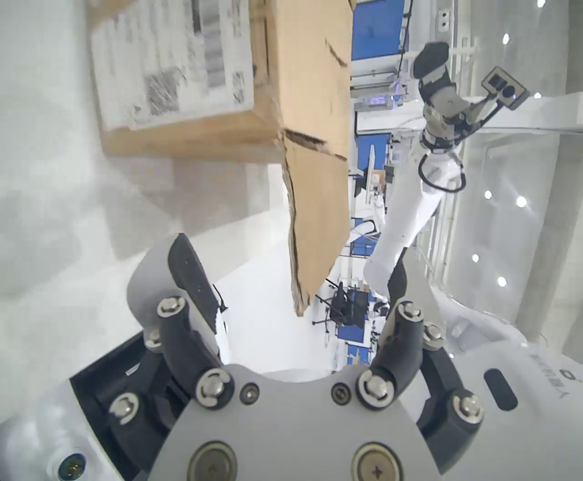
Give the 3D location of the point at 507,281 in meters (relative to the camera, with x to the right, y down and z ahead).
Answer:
(5.549, 1.079, 5.417)

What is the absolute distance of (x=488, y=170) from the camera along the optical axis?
6.06 meters

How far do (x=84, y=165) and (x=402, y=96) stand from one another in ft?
22.98

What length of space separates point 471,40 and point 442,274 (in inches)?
255.70

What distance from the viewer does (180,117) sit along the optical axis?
0.446 feet

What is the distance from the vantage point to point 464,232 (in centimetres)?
658.5

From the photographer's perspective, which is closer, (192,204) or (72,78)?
(72,78)

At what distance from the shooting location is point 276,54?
10.8 cm

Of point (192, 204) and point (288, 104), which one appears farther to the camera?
point (192, 204)

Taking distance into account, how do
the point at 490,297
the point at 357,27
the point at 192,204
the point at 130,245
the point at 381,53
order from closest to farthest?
the point at 130,245
the point at 192,204
the point at 357,27
the point at 381,53
the point at 490,297

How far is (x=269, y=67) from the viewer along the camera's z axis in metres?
0.11

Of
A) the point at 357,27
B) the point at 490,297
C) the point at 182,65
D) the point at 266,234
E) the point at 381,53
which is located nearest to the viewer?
the point at 182,65

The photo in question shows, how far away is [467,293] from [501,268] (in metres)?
1.31

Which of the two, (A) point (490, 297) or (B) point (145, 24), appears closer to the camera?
(B) point (145, 24)

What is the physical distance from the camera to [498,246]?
18.985ft

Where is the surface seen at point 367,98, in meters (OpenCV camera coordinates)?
(1.660, -3.344, 5.000)

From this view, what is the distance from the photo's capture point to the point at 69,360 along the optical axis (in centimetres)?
16.2

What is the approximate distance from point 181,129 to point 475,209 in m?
8.36

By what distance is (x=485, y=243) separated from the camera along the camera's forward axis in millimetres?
6167

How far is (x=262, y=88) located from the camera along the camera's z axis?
4.52 inches

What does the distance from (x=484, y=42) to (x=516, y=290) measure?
20.167 ft

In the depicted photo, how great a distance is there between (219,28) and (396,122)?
6.86 meters

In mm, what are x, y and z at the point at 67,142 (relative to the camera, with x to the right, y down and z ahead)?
(-170, -73, 149)
